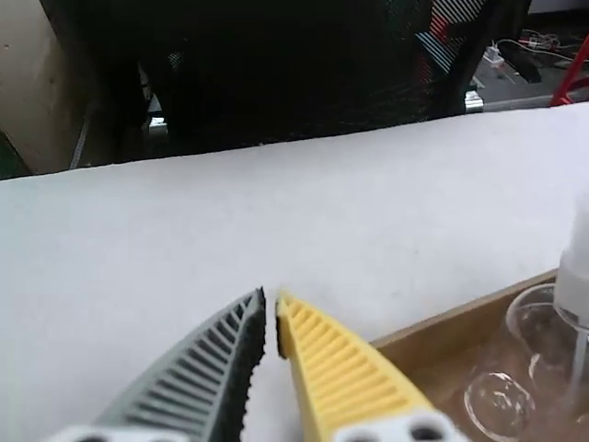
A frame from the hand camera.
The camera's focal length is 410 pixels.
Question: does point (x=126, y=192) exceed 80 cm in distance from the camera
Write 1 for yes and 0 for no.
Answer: 0

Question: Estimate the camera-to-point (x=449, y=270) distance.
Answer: approximately 31.5 cm

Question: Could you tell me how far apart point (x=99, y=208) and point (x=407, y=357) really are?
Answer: approximately 30.4 cm

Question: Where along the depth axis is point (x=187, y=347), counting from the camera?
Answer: approximately 10.5 cm

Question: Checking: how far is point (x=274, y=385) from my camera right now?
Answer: approximately 26.0 cm

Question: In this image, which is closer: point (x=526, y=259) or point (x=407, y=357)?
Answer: point (x=407, y=357)

